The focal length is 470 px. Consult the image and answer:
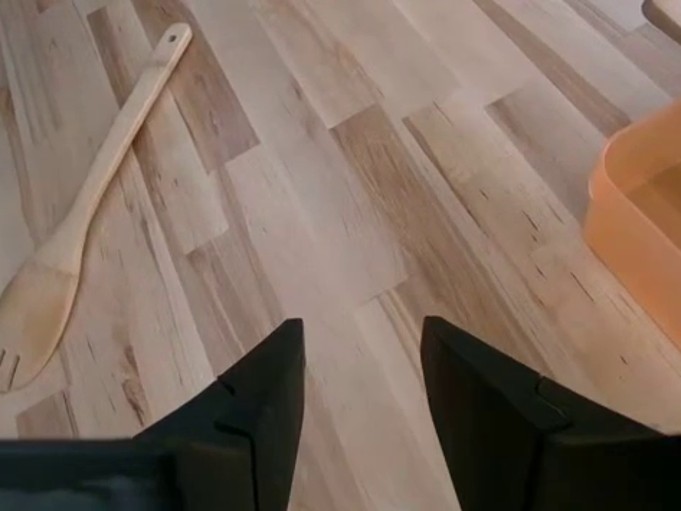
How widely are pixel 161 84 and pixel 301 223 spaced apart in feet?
0.575

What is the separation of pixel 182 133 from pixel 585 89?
0.895 ft

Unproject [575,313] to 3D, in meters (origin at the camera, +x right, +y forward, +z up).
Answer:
(0.120, 0.242, -0.030)

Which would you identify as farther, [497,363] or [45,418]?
[45,418]

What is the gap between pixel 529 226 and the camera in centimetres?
26.3

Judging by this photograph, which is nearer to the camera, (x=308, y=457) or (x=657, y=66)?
(x=308, y=457)

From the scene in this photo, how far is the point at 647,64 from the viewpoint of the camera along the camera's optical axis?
283 mm

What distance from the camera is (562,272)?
251 mm

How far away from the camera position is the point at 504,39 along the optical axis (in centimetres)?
31.1

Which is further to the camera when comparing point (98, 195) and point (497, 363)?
point (98, 195)

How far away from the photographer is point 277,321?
0.902 feet

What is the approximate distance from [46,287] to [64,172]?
9.8 centimetres

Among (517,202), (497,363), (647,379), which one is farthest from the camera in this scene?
(517,202)

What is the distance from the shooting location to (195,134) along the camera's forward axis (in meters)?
0.340

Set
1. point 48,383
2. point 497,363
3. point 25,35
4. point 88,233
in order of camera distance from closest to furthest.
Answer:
point 497,363
point 48,383
point 88,233
point 25,35

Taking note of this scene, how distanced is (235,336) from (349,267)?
79 mm

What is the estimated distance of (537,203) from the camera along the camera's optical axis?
0.875 ft

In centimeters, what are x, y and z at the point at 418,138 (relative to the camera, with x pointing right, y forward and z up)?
(4.9, 29.9, 7.4)

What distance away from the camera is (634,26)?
0.963ft

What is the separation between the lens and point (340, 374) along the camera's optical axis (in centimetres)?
25.6

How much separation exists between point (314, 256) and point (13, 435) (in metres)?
0.220

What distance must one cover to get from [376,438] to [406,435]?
16 mm

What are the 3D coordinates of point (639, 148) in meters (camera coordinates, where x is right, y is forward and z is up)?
(0.143, 0.225, 0.051)
